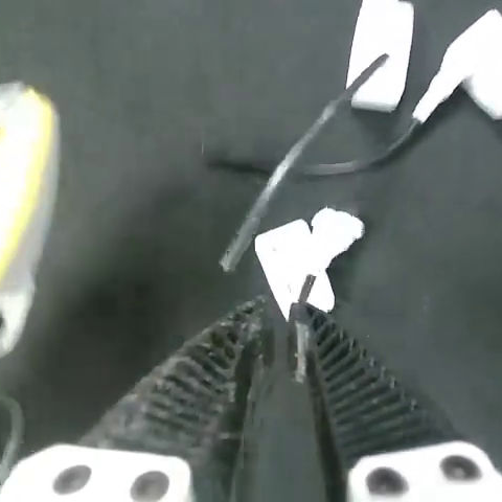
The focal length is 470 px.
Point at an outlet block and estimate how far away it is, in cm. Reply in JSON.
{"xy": [382, 40], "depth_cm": 23.7}
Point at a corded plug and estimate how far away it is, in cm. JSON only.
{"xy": [497, 76], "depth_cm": 23.7}
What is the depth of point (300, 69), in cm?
25.9
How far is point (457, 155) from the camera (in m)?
0.264
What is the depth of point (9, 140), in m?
0.157
